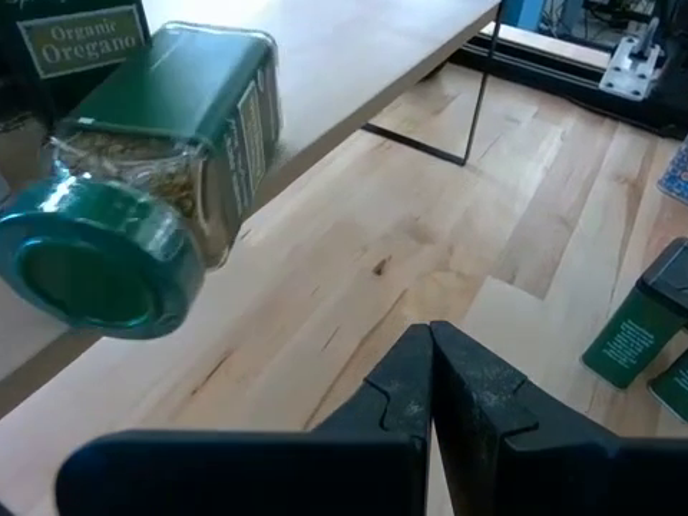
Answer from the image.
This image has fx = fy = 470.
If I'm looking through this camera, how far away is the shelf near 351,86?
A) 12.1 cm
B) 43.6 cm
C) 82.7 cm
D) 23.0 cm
D)

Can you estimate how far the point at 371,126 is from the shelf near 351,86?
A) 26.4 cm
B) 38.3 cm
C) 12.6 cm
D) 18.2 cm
A)

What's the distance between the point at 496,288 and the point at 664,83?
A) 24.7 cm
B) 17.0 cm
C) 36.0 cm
C)

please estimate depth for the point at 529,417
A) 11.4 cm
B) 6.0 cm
B)

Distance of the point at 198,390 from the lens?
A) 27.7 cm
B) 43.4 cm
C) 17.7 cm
A)

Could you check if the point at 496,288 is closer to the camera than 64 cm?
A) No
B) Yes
B)

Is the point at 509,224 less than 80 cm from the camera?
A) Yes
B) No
A)

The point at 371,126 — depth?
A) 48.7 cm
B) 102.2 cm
A)

